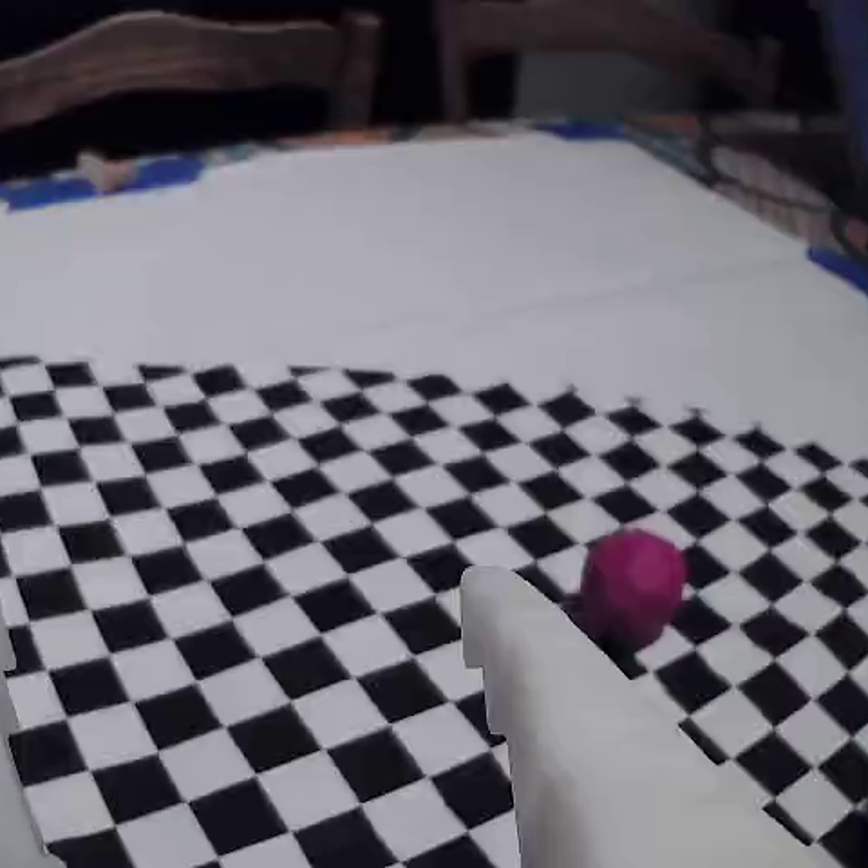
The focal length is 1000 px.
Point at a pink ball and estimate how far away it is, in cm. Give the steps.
Location: (633, 574)
Edge pixels: (620, 641), (644, 532)
Span in pixels = √((644 − 620)² + (641 − 532)²) = 112 px
True span ≈ 3.4 cm
Distance from the camera = focal length × true span ÷ span in pixels = 1000 × 3.4 ÷ 112 = 30.4 cm
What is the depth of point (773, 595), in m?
0.317
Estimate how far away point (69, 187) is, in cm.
60.2
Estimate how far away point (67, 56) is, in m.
0.646
